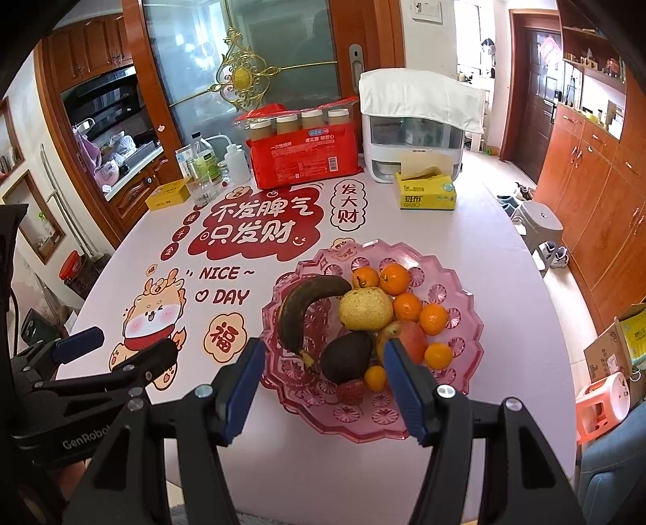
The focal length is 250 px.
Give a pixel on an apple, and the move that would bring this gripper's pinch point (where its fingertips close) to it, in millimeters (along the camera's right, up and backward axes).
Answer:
(412, 337), offset (103, -34, -143)

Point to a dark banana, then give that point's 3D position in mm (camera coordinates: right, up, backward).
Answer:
(301,307), at (-28, -37, -308)

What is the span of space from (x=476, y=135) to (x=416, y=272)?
3.10 meters

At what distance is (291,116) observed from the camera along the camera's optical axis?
1.712 ft

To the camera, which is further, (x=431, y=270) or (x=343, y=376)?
(x=431, y=270)

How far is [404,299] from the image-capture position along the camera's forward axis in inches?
12.32

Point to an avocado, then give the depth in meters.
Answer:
(347, 355), 0.274 meters

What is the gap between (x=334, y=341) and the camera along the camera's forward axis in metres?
0.29

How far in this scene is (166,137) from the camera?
671mm

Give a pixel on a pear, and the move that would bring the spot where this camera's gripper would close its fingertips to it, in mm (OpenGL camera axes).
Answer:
(365, 309), offset (51, -2, -170)

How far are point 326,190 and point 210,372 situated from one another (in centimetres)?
49.4

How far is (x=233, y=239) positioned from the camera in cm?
52.7

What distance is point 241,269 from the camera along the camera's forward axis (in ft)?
1.52

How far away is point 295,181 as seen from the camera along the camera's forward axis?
0.63 m

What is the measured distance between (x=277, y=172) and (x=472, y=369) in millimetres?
611

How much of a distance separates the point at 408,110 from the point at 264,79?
459 millimetres

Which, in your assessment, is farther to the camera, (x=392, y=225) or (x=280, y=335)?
(x=392, y=225)

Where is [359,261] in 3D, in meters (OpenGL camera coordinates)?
(0.054, 0.024, -0.372)

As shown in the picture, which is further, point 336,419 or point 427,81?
point 427,81

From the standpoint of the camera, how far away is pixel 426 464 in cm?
21.7

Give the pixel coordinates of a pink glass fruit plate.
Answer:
(437, 284)

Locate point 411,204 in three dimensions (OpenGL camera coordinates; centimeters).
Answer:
(19.4, 16.2, -50.3)
